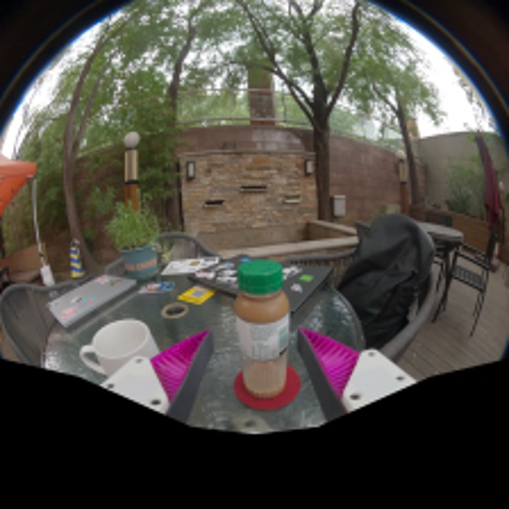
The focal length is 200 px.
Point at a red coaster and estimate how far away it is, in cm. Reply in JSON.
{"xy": [291, 387], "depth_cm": 21.6}
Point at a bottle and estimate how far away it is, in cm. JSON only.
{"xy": [262, 310], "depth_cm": 16.9}
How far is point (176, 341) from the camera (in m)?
0.328
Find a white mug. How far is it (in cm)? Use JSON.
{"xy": [114, 344], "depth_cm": 21.9}
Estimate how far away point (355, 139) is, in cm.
382.0
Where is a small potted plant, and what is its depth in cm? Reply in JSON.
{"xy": [135, 235], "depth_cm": 60.2}
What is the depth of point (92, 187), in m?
2.361
